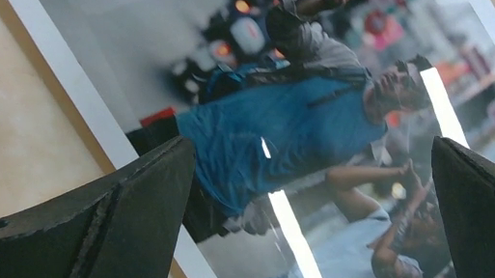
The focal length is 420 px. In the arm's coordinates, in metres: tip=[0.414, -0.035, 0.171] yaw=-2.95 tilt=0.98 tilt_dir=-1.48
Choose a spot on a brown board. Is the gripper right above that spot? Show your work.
Brown board: pixel (38, 50)
Spot straight below the gripper: (280, 137)
Gap right in the picture ≈ -0.160 m
Gap up in the picture ≈ 0.057 m
Picture right, in the arm's axes = (cos(yaw), sin(yaw)) = (cos(-2.95), sin(-2.95)) = (-0.982, -0.190)
Picture up, in the arm's axes = (-sin(yaw), cos(yaw)) = (0.190, -0.982)
Move = gap right · picture right + gap up · picture up = -0.160 · (-0.982, -0.190) + 0.057 · (0.190, -0.982) = (0.168, -0.026) m
New position = tip + move = (0.414, -0.035) + (0.168, -0.026) = (0.582, -0.061) m
Distance to move = √(0.168² + (-0.026)²) = 0.170 m
Lined up (within 0.02 m)? 0.170 ≥ 0.02, so no
